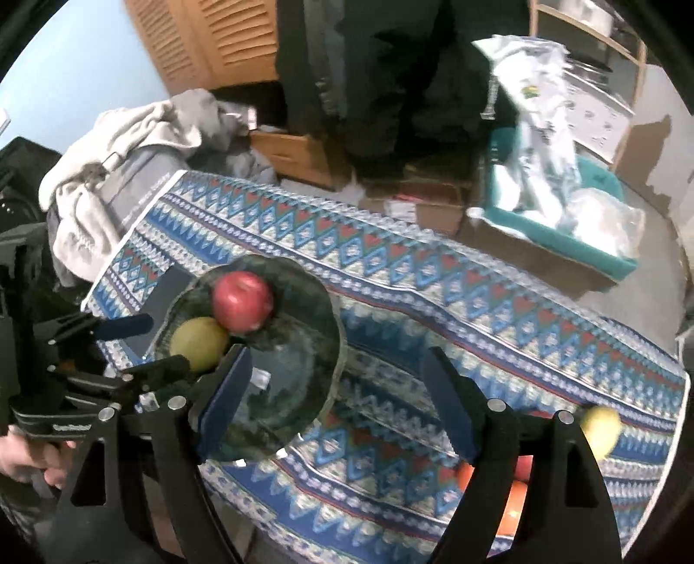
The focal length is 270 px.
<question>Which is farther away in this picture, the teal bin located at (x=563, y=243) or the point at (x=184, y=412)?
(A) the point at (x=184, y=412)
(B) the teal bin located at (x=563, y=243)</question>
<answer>B</answer>
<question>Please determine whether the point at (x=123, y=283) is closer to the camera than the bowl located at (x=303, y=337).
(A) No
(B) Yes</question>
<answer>A</answer>
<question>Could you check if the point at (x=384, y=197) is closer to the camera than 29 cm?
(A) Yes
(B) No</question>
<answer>B</answer>
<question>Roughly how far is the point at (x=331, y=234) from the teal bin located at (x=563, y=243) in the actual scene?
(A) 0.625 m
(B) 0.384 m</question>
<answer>B</answer>
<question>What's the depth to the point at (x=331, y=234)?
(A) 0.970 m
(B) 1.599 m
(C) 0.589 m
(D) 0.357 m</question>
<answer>D</answer>
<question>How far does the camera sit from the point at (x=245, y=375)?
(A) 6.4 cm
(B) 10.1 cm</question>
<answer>B</answer>
